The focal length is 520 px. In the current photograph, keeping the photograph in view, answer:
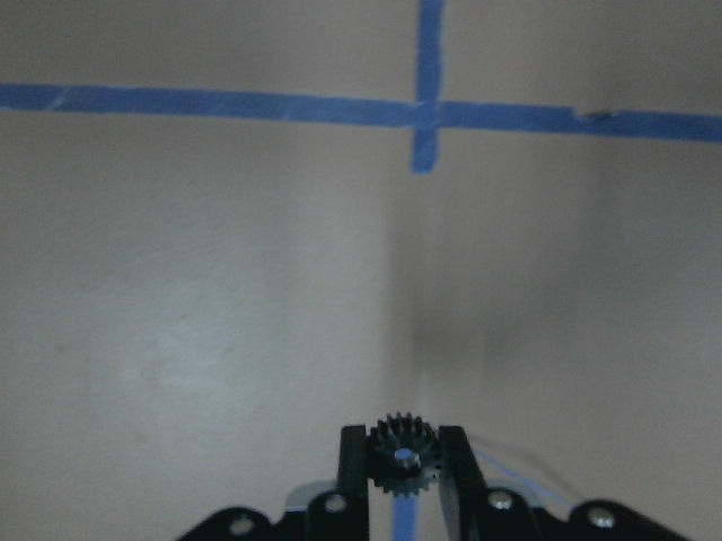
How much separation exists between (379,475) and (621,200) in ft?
0.447

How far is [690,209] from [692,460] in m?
0.103

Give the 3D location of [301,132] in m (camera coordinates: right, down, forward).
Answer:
(-0.023, -0.052, 0.198)

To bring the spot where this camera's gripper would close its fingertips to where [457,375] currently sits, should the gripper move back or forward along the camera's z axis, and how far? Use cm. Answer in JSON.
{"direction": "forward", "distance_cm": 5.0}

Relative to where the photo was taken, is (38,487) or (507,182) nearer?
(507,182)

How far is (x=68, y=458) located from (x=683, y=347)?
254 mm

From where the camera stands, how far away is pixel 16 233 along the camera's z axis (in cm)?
20.5

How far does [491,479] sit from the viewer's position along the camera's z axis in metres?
0.215

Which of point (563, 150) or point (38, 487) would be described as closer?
point (563, 150)

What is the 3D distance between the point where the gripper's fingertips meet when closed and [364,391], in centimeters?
5.3

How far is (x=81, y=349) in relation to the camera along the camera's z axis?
0.211 meters

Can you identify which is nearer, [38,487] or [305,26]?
[305,26]

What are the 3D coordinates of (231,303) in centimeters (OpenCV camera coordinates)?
(-5.2, 1.3, 20.7)

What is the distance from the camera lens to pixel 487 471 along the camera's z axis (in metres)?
0.215

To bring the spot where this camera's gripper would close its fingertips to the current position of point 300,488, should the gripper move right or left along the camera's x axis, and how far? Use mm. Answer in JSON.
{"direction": "left", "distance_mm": 38}

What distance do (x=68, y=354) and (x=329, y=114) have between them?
5.58 inches

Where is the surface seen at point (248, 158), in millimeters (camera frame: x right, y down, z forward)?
(-44, -43, 199)

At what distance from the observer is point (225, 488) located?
0.218 meters

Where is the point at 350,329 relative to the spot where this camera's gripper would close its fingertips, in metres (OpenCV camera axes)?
(-0.017, -0.034, 0.048)

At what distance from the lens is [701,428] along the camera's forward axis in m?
0.211

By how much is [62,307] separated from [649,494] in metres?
0.250

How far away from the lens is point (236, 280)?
206 mm

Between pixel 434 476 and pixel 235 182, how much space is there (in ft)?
0.415

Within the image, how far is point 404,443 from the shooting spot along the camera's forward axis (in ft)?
0.486

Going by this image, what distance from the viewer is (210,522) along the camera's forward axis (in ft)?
0.349
